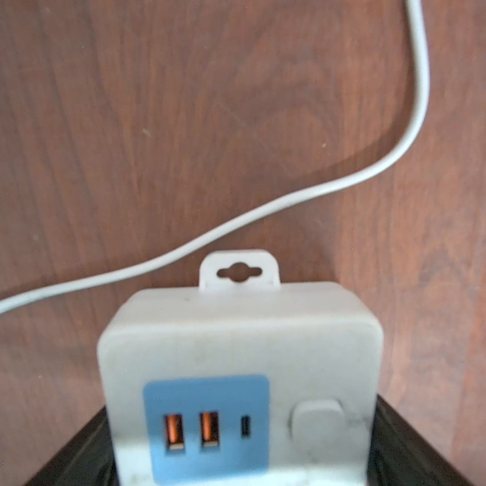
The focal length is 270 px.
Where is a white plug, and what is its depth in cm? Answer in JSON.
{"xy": [240, 370], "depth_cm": 6.6}
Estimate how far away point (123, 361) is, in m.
0.064
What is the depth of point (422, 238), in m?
0.097
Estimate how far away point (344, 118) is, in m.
0.086
